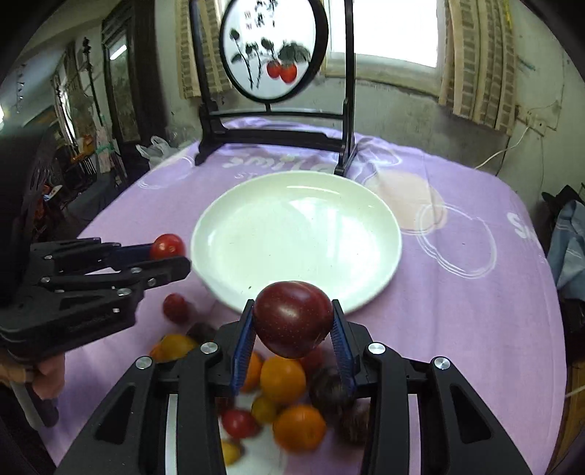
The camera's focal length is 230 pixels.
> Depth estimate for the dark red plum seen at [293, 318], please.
8.9 cm.
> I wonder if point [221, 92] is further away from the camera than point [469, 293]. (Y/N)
Y.
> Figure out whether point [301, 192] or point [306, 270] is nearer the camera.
Point [306, 270].
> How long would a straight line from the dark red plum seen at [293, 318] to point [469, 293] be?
25.0 cm.
